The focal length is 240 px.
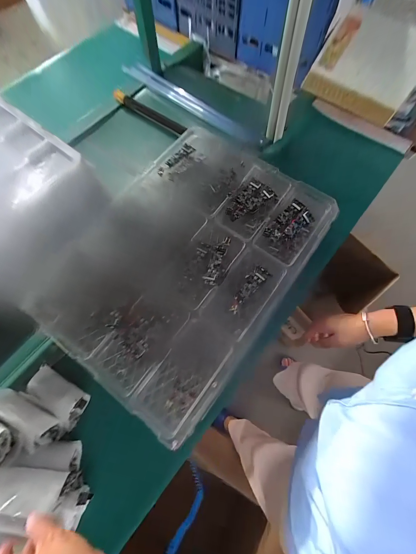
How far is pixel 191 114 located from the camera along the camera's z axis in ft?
2.373

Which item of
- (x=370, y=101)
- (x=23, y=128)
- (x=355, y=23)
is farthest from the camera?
(x=370, y=101)

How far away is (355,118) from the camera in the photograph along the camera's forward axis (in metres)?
0.720

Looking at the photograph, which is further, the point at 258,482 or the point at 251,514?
the point at 251,514

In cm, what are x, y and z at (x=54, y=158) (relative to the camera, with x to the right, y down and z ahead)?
(-33.1, -25.6, 51.4)

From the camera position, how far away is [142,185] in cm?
53.9

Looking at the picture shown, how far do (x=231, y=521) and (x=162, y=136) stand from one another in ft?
3.959

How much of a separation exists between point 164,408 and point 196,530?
0.615 m

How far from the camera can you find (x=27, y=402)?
41.3 cm

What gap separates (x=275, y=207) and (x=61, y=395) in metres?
0.546

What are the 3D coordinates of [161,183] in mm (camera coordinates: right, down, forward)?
(-105, -209, 535)

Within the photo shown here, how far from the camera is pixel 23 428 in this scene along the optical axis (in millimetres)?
378

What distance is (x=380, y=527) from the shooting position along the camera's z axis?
0.160 metres

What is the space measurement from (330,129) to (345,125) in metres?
0.047

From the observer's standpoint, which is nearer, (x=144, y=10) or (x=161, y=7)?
(x=144, y=10)

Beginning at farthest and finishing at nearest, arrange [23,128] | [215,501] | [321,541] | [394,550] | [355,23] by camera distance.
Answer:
[215,501], [355,23], [23,128], [321,541], [394,550]

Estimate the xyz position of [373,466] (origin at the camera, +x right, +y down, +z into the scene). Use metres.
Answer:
(0.130, 0.149, 0.187)

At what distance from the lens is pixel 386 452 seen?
0.185 m

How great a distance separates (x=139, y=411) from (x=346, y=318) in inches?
15.81

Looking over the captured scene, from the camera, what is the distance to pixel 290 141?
0.678 metres

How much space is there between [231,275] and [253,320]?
0.095 m

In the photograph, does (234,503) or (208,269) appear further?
(234,503)

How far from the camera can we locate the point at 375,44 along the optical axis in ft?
2.031
